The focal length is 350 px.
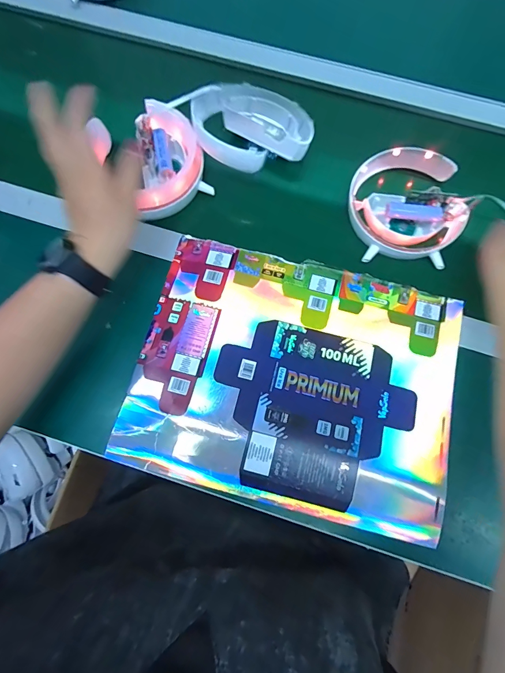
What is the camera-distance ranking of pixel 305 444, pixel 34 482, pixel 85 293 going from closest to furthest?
pixel 85 293 → pixel 305 444 → pixel 34 482

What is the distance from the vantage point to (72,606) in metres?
0.198

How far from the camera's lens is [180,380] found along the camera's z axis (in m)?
0.407

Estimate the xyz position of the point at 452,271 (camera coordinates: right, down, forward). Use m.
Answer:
(0.257, -0.083, 0.453)

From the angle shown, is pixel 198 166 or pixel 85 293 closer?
pixel 85 293

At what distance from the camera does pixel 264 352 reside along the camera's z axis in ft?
1.385

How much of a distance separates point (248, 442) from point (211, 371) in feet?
0.302

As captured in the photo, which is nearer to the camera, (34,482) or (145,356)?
(145,356)

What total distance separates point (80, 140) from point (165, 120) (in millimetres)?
199

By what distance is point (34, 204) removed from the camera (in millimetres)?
527

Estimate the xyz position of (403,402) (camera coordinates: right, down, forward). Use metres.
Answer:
(0.173, 0.076, 0.404)

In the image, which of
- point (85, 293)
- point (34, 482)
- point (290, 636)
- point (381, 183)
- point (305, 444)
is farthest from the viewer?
point (34, 482)

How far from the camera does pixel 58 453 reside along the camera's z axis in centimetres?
82.7

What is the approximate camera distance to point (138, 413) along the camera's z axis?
1.332ft

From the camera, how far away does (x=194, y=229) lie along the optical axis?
1.833ft

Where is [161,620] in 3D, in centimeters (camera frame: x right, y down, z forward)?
(-5.5, 17.3, 21.1)

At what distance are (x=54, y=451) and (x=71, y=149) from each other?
73.4 cm

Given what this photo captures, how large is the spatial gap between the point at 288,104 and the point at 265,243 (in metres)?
0.214

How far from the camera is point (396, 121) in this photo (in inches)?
32.57

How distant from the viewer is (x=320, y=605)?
9.84 inches

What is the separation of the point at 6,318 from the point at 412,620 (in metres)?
0.893

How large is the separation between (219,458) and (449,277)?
14.32 inches

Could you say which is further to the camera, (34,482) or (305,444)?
(34,482)
